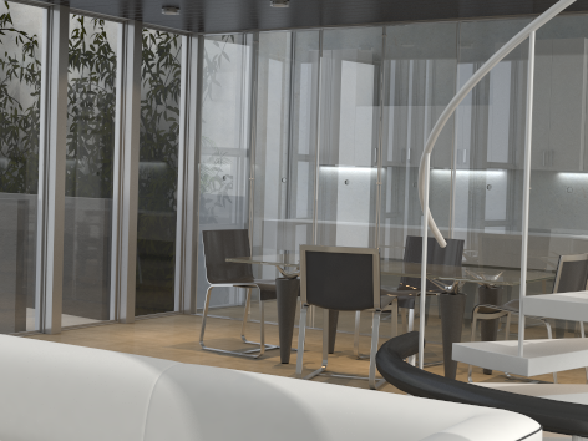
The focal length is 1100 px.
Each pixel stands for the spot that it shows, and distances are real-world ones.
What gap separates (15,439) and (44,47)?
5.57m

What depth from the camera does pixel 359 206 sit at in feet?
31.5

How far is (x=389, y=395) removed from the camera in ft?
11.0

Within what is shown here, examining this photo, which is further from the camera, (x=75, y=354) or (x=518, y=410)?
(x=75, y=354)

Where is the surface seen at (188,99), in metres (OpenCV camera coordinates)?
(-1.01, -1.17, 10.58)

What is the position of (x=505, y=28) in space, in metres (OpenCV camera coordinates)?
(1.69, -1.54, 8.83)

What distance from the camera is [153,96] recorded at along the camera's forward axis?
33.4 ft

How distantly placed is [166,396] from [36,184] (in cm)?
569

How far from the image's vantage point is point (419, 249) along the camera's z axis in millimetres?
8669

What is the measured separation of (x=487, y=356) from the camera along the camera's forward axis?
3725mm

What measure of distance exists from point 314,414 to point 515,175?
228 inches

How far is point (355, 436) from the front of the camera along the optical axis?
10.7 feet

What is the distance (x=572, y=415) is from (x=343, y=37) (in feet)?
22.0

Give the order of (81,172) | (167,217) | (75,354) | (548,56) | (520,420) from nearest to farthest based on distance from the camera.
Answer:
(520,420) → (75,354) → (548,56) → (81,172) → (167,217)

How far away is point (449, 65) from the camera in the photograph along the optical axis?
914 centimetres

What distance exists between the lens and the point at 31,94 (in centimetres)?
892

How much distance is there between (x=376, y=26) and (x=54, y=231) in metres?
3.22

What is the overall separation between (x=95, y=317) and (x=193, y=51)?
2721 mm

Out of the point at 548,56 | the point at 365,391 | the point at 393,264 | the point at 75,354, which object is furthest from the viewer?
the point at 548,56

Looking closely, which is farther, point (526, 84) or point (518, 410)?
point (526, 84)

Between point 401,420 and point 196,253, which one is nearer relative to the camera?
point 401,420

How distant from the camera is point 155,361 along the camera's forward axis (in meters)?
3.83

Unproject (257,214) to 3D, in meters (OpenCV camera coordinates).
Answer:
(-0.34, -0.05, 10.17)
